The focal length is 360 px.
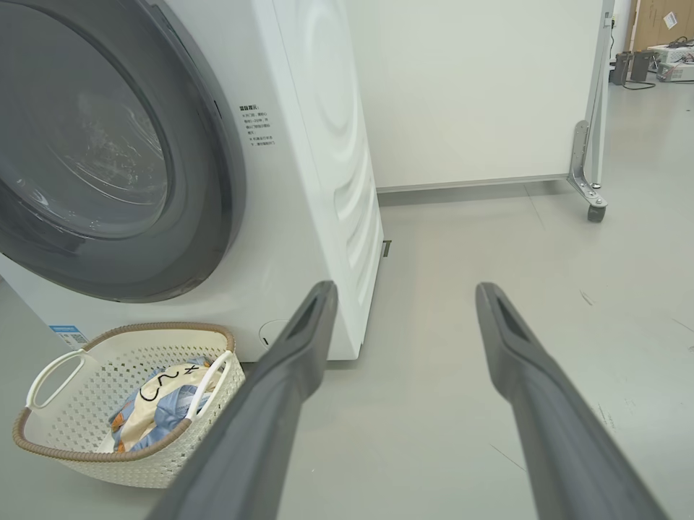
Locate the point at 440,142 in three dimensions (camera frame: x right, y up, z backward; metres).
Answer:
(0.258, 0.326, -0.958)

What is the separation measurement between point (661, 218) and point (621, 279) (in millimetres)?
311

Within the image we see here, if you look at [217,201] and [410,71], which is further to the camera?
[410,71]

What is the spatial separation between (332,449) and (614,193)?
40.59 inches

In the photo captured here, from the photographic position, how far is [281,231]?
1.570ft

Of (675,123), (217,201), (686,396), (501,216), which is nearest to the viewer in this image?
(217,201)

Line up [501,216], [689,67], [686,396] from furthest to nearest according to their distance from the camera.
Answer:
[689,67]
[501,216]
[686,396]

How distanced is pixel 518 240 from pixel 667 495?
0.589 m

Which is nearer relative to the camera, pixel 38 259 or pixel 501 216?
pixel 38 259

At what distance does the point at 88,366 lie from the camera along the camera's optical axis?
61.9cm

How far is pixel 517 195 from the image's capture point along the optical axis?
1046 millimetres

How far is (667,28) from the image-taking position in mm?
2043

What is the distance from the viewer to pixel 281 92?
382 millimetres

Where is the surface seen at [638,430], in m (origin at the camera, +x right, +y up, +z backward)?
(0.405, -0.240, -0.444)

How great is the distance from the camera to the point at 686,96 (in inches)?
62.39

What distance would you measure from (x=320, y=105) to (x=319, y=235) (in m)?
0.181

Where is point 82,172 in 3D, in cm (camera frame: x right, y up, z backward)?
(-37.5, 12.6, -54.4)

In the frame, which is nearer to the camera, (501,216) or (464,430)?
(464,430)

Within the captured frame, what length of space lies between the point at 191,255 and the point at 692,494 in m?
0.688

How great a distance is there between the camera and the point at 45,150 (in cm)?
52.9

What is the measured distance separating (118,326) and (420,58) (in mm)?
849

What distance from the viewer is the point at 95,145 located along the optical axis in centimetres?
51.2

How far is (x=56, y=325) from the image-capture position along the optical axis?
27.25 inches
